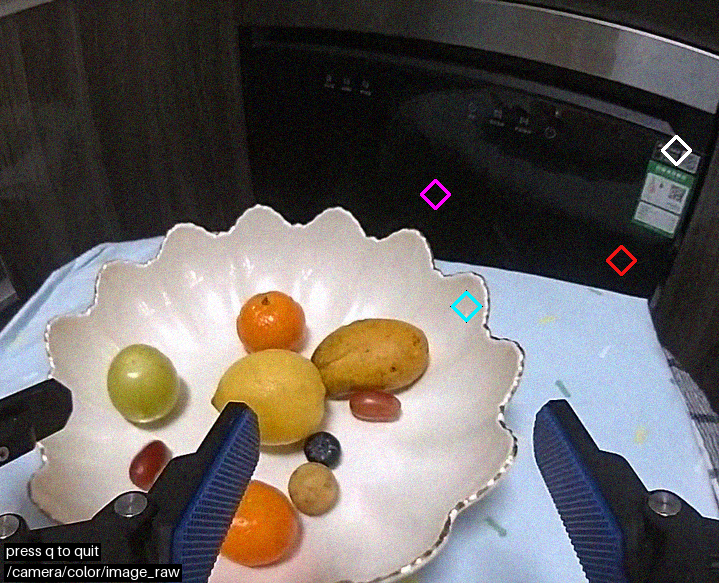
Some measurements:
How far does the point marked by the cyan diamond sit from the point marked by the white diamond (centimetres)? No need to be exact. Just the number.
24

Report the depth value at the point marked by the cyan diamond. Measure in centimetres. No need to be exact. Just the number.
29

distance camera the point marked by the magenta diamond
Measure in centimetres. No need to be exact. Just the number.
53

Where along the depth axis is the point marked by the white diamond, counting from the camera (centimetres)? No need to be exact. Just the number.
33

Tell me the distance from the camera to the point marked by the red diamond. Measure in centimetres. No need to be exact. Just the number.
42

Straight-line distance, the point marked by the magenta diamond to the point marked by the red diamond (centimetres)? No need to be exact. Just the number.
22

